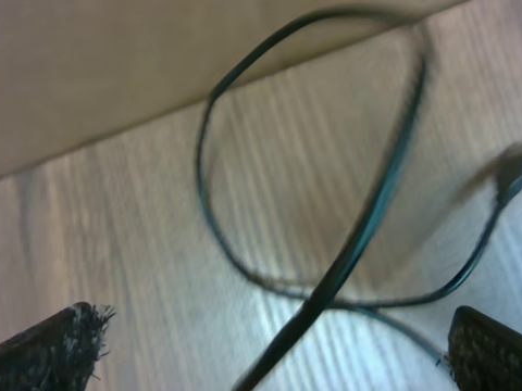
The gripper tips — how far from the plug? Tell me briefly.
Distance is 19.6 cm.

